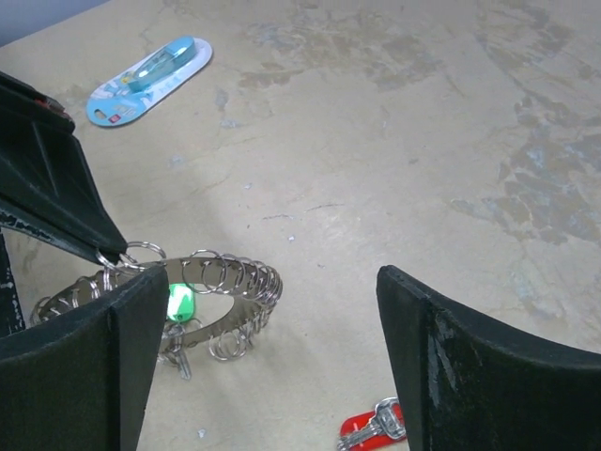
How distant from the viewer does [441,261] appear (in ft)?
1.09

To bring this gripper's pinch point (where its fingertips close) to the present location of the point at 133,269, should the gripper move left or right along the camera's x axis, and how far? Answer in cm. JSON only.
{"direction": "left", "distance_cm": 6.7}

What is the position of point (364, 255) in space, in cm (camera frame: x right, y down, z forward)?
(5.3, 2.4, 34.0)

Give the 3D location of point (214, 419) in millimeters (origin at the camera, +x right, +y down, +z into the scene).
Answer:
(-61, 137, 282)

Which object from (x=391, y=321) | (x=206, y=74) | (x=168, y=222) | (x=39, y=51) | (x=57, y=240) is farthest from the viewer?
(x=39, y=51)

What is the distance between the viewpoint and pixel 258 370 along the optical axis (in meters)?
0.30

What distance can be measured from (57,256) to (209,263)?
0.23 meters

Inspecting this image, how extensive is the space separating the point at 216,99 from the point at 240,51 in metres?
0.08

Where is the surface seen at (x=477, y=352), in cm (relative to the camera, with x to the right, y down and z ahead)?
(3.3, 2.4, 7.7)

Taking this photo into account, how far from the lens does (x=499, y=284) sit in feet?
1.05

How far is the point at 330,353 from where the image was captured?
0.30 meters

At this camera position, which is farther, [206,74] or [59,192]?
[206,74]

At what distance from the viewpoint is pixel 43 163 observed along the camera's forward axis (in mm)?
185

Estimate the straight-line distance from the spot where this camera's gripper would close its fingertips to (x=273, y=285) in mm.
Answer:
92

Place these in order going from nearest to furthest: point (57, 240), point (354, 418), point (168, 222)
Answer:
point (57, 240) → point (354, 418) → point (168, 222)

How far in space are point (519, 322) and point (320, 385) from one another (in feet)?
0.50

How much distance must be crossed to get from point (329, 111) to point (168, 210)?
0.19 m

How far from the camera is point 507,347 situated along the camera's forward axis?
76 mm

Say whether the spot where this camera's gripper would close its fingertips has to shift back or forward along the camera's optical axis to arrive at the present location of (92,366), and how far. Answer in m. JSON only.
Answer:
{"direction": "back", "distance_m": 0.066}

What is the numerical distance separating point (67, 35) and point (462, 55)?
0.50 meters

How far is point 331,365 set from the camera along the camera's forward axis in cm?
29.7

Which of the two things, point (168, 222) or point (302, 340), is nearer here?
point (302, 340)

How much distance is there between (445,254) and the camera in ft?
1.10

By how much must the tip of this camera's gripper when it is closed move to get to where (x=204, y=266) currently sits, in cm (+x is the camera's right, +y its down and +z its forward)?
(-3.9, 0.3, 5.6)

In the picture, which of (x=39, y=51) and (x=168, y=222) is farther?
(x=39, y=51)

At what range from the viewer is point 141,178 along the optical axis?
39.8 centimetres

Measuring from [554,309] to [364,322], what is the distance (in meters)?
0.14
